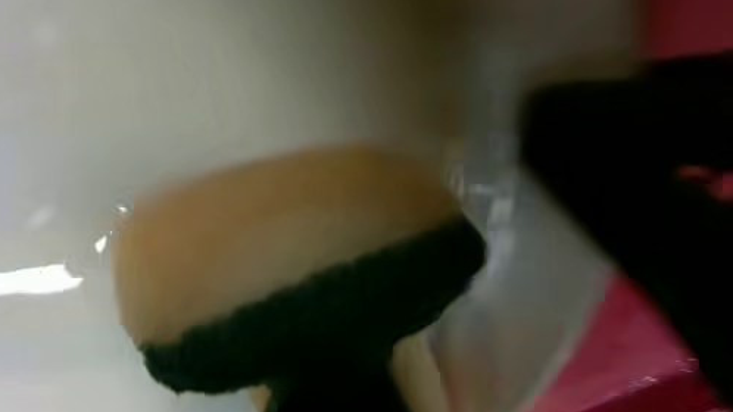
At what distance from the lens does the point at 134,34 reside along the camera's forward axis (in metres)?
0.064

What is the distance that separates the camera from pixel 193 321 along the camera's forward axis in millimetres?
84

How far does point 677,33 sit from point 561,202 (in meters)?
0.047

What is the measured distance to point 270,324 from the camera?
3.20 inches

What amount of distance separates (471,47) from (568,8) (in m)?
0.021

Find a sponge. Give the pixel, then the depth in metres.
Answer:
(287, 243), 0.082 metres

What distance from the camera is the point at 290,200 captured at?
0.082m

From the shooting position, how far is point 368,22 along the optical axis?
0.074 m

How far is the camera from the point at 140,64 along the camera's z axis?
0.066 metres

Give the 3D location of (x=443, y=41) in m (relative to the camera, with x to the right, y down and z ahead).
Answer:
(0.013, -0.027, 0.081)

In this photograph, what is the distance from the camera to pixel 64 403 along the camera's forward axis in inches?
3.45

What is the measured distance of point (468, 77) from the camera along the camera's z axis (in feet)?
0.281

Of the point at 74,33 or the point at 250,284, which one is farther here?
the point at 250,284

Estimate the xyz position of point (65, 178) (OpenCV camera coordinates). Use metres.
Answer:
(-0.045, -0.004, 0.069)

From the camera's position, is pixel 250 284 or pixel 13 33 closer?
pixel 13 33

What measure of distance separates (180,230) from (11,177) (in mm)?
25
